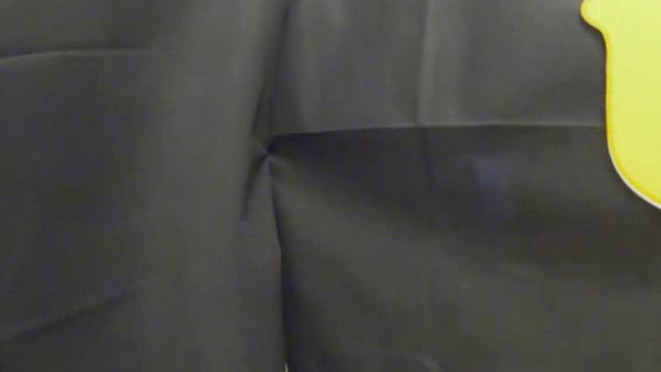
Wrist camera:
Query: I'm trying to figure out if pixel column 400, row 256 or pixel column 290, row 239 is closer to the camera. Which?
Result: pixel column 400, row 256
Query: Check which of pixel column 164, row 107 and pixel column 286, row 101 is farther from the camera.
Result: pixel column 286, row 101
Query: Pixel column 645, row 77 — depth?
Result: approx. 0.351 m
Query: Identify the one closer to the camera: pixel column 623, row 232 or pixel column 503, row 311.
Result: pixel column 623, row 232
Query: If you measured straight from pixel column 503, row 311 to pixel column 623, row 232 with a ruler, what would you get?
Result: approx. 0.211 m
